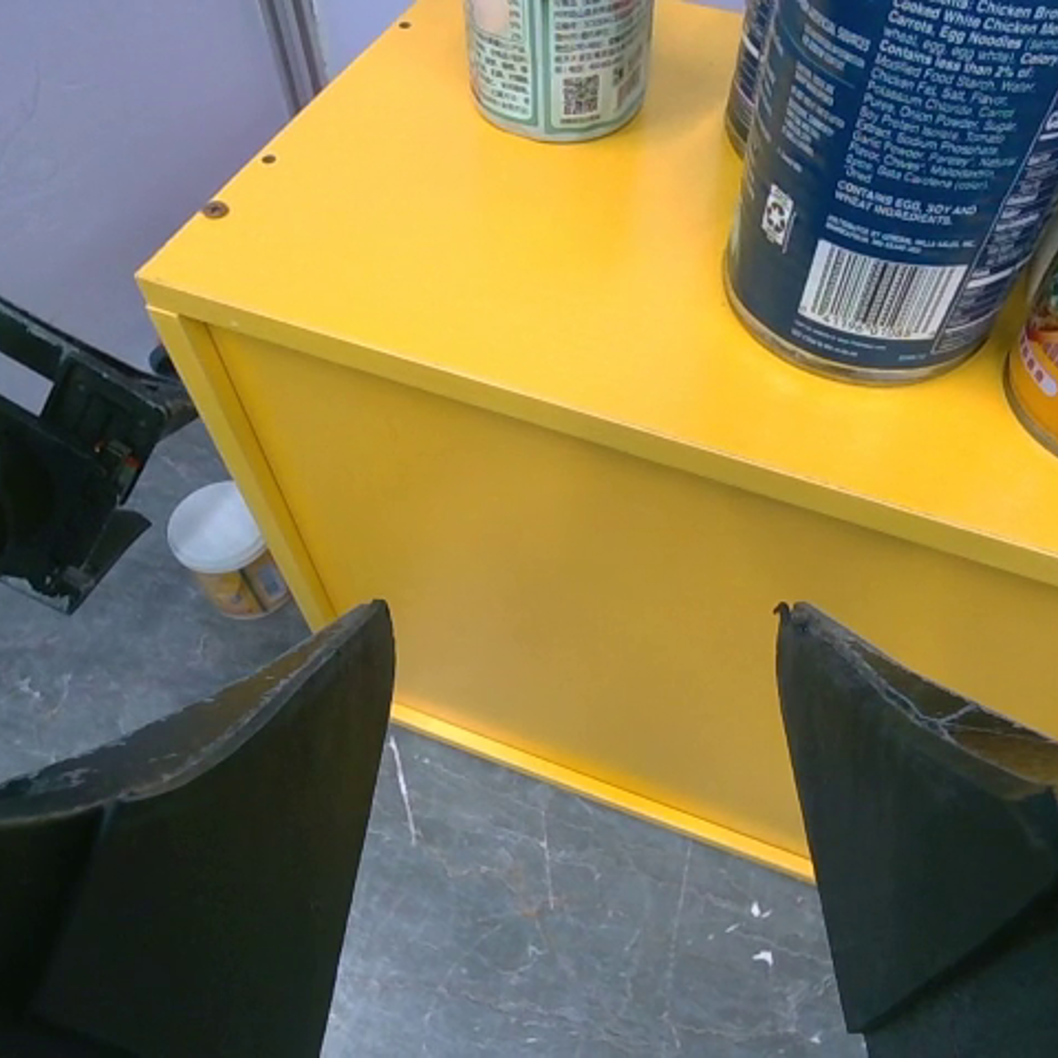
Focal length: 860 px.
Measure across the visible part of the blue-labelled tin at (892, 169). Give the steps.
Actual size: about 7.7 cm
Edge pixels: (747, 144), (1057, 198)
Size in pixels = sqrt((1057 - 747)^2 + (198 - 144)^2) = 315 px
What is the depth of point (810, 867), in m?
0.49
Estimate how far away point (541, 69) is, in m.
0.29
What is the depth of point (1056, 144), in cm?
18.8
